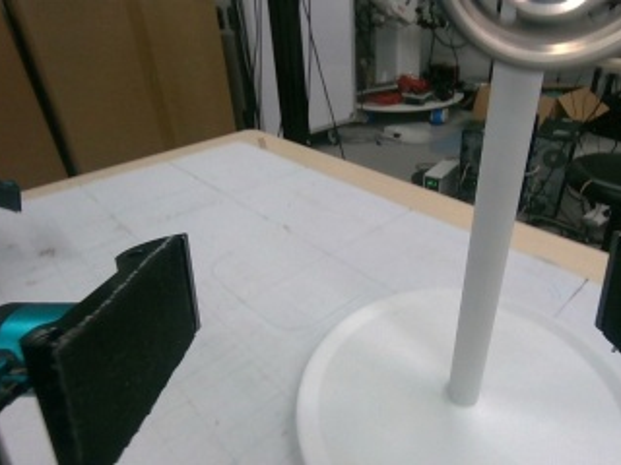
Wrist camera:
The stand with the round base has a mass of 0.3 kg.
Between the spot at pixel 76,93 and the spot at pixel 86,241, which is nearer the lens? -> That's the spot at pixel 86,241.
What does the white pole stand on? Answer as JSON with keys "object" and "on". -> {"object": "white pole", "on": "round white base"}
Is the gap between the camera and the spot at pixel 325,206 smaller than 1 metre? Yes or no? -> yes
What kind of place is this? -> A cluttered lab or workshop
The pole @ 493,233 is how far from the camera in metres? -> Maybe 0.179 metres.
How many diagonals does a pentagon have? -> A pentagon has five diagonals.
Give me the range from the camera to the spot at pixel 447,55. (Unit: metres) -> Maybe 2.719 metres.
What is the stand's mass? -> 0.3 kg
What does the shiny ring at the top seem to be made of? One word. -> Metal
